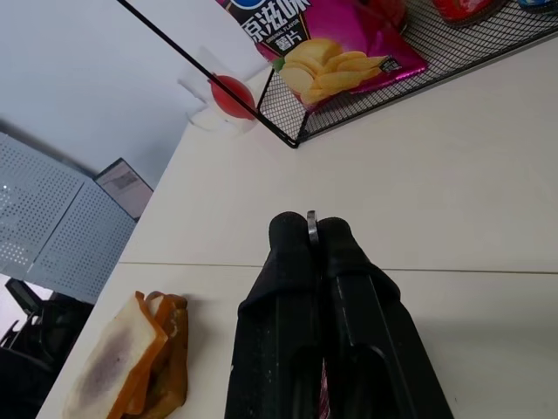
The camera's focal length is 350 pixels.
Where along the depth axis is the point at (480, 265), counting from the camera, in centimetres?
That's 18.6 cm.
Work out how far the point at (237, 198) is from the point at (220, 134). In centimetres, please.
Roughly 23.3 cm.
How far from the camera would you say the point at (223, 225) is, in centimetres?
43.9 cm.
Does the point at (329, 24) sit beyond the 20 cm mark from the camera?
Yes
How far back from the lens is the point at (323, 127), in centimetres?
About 36.5 cm from the camera.
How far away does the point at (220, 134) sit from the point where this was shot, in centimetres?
It's about 63.6 cm away.
